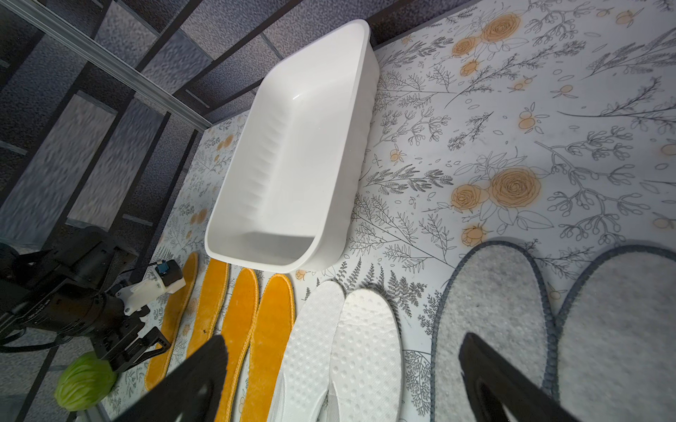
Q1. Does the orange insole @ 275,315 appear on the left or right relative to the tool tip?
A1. Left.

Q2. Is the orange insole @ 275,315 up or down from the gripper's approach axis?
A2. Down.

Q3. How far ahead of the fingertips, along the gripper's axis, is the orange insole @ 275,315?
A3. Approx. 16.5 centimetres.

